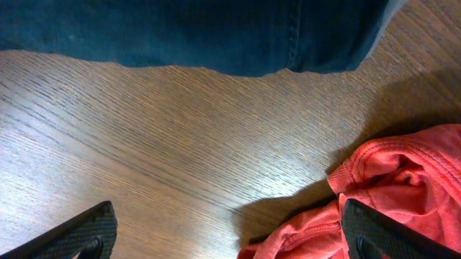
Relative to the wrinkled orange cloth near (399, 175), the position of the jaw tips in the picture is lower.
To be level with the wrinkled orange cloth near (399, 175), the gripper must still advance 5.8 cm.
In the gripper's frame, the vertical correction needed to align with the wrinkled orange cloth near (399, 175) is 2.5 cm down.
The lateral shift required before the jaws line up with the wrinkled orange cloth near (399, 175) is 11.6 cm to the right.
